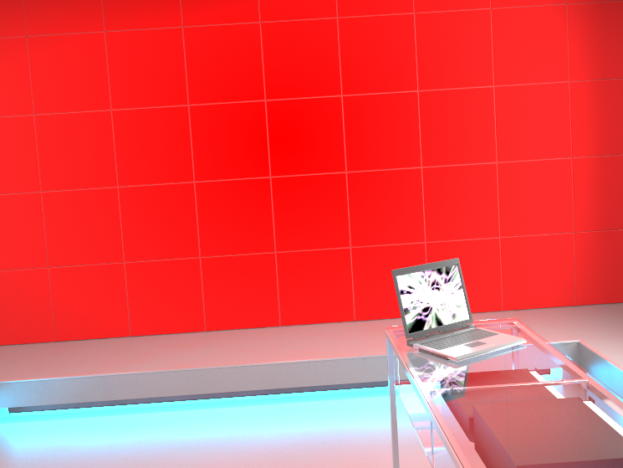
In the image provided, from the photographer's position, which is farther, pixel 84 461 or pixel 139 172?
pixel 139 172

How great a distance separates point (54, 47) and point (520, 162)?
312 centimetres

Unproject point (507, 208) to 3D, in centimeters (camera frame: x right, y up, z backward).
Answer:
(130, 17, -494)

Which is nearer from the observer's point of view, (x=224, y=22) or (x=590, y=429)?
(x=590, y=429)

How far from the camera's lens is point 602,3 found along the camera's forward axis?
4797mm

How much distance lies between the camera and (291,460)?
351 cm

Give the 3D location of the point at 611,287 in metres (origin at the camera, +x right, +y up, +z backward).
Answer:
(2.02, -0.36, -5.04)

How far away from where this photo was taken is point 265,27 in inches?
186

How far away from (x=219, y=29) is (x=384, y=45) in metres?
1.07

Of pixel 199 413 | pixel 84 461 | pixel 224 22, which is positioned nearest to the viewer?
pixel 84 461

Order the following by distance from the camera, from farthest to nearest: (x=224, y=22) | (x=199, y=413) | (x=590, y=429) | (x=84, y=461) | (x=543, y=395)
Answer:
(x=224, y=22) → (x=199, y=413) → (x=84, y=461) → (x=543, y=395) → (x=590, y=429)

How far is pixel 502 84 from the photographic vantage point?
4.84m

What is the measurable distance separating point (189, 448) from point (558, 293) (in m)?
2.70

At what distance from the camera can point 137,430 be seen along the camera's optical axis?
3977 mm

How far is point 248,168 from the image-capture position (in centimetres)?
484

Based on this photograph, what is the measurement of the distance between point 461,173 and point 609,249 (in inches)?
44.4

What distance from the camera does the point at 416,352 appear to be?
8.94 ft

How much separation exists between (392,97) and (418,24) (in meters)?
0.50

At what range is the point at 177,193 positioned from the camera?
4.84 m

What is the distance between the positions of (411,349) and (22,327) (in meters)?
3.14

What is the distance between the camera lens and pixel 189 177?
483cm

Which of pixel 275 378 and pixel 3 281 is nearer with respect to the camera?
pixel 275 378

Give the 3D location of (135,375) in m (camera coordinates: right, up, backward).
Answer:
(-0.98, -0.79, -4.17)
